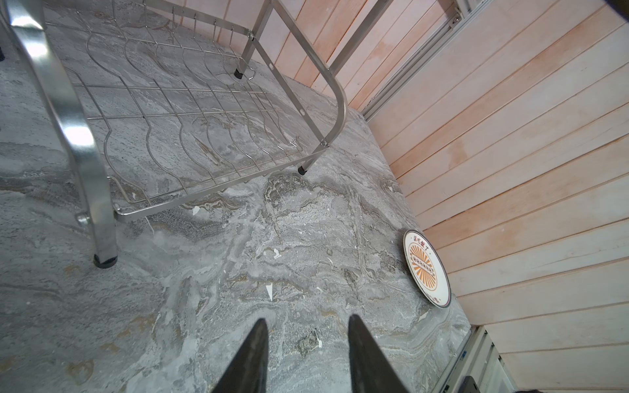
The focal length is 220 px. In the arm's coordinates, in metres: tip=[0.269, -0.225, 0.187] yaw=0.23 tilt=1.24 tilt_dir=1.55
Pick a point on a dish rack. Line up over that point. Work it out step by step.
Dish rack: pixel (158, 93)
Going straight down, the gripper lands at: (200, 361)
Error right in the picture ≈ -0.146 m
Error up in the picture ≈ 0.287 m
Picture right, in the arm's axes = (cos(yaw), sin(yaw)) = (cos(0.23), sin(0.23)) = (0.974, 0.228)
Picture up, in the arm's axes = (-sin(yaw), cos(yaw)) = (-0.228, 0.974)
Move = error right × picture right + error up × picture up = -0.146 × (0.974, 0.228) + 0.287 × (-0.228, 0.974) = (-0.208, 0.246) m
Target = tip + move = (0.269, -0.225) + (-0.208, 0.246) = (0.061, 0.021) m
Length of the move = √((-0.208)² + 0.246²) = 0.322 m
Lined up before moving (within 0.02 m)? 0.322 ≥ 0.02, so no
